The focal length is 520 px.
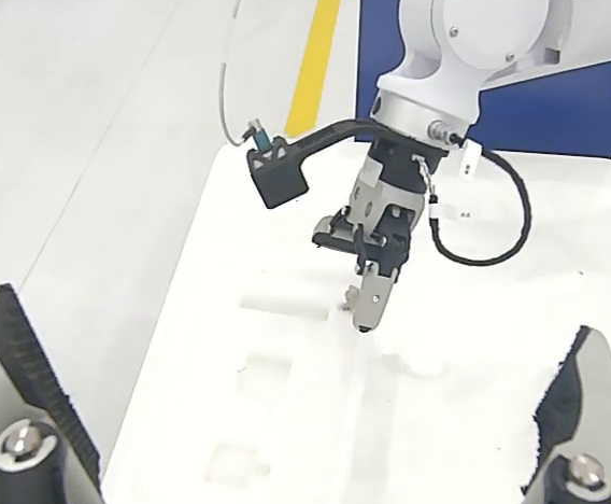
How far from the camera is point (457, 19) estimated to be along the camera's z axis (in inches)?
13.50

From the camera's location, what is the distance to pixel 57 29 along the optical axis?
90.85 inches

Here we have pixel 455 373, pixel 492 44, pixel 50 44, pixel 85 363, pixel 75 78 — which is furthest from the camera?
pixel 50 44

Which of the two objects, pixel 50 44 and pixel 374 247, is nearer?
pixel 374 247

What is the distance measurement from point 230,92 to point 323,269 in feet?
4.913

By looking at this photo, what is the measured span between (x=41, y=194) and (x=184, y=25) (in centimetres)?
105.2

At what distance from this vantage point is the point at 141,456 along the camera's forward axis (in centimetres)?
44.2

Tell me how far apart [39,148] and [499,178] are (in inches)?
63.13

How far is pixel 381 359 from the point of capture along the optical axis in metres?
0.541

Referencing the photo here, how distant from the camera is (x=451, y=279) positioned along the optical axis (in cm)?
60.8

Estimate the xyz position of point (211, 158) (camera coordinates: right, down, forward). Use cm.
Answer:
(-30.4, -29.9, 170.6)

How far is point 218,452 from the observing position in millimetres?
446

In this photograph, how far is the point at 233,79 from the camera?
78.67 inches

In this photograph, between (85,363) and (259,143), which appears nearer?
(259,143)

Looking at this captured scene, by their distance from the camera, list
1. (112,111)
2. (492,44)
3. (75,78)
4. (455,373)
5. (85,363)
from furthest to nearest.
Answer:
(75,78) > (112,111) > (85,363) > (455,373) > (492,44)

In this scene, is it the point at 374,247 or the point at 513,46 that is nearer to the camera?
the point at 513,46

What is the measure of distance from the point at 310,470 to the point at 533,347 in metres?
0.281

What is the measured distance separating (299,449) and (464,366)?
0.201 metres

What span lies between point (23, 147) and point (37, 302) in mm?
696

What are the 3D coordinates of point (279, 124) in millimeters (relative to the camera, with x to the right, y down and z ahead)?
(-90, -432, 1807)

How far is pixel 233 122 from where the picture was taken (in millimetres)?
1830

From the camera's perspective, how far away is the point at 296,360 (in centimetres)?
51.0

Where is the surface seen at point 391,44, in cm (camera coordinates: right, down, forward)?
(11.9, -28.7, 74.0)
